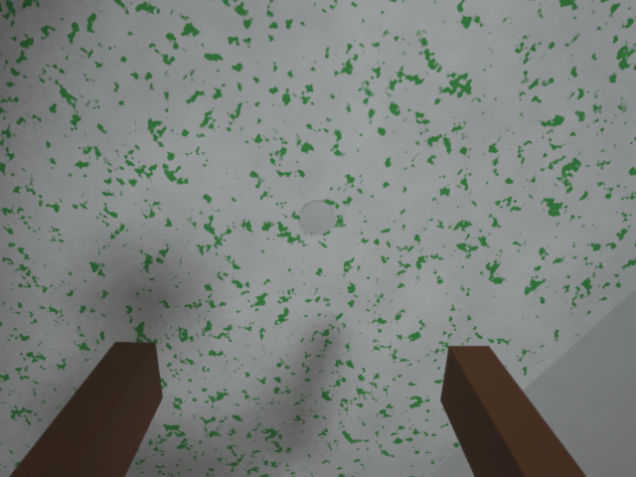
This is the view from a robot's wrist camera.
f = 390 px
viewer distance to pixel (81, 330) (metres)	0.294
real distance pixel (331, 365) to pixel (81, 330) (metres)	0.192
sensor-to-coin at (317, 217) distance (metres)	0.263
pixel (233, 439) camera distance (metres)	0.330
